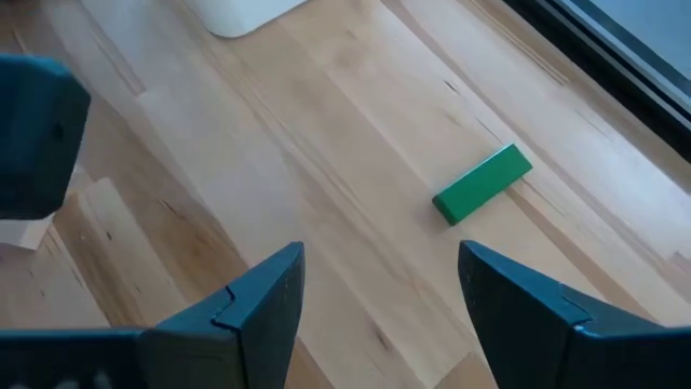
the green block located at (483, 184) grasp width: 2.4 centimeters
